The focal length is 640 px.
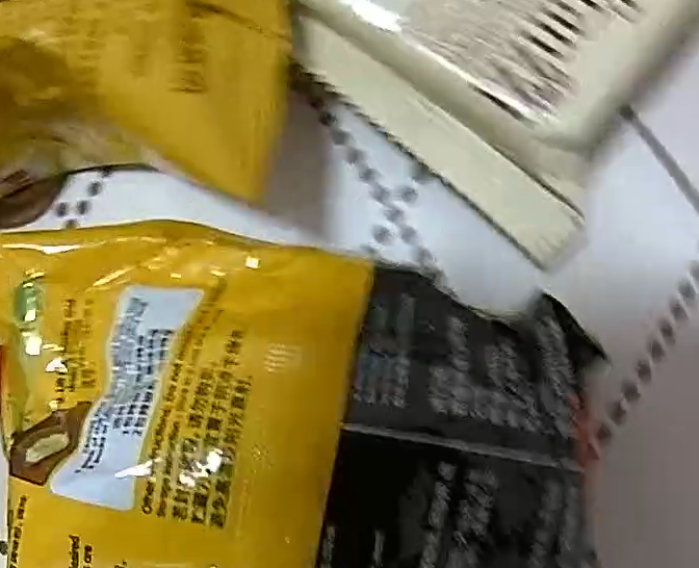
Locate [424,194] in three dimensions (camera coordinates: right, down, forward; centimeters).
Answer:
(1.6, -2.0, 13.9)

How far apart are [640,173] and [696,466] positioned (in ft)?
0.220

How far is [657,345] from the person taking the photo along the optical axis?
0.432ft

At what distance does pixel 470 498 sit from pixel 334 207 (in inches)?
3.01

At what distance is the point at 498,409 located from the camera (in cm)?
8.5

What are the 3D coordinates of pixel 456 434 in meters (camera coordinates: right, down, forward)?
(0.014, 0.019, 0.081)

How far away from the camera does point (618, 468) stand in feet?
0.412

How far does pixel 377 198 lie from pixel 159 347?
0.222 feet

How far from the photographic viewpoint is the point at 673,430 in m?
0.128

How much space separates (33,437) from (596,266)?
0.115m

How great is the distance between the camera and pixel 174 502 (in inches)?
3.01

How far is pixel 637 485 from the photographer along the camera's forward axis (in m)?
0.125

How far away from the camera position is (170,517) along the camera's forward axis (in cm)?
7.6

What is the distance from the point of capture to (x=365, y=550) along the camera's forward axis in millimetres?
75

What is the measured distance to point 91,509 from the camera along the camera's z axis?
0.252 ft

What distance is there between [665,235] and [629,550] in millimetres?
70

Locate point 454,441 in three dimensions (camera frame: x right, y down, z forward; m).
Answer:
(0.014, 0.020, 0.080)
